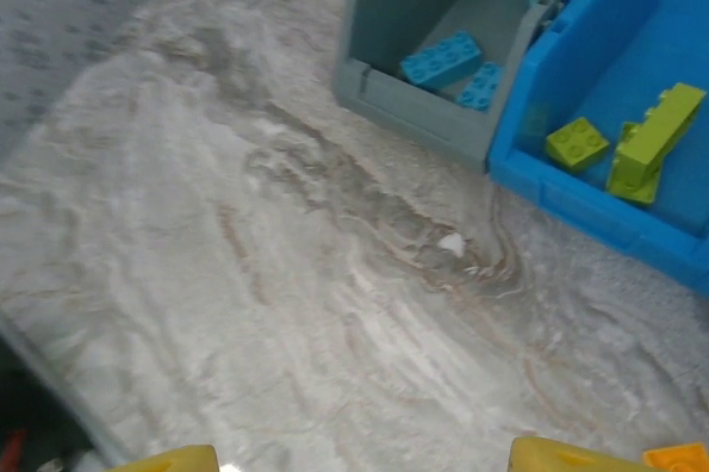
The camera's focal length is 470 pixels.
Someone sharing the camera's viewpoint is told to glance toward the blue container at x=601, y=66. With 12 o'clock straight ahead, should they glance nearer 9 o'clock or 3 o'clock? 3 o'clock.
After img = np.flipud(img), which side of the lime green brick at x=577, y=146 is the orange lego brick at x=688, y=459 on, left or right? Right.
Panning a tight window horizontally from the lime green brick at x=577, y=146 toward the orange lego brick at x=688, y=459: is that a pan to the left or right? Right.
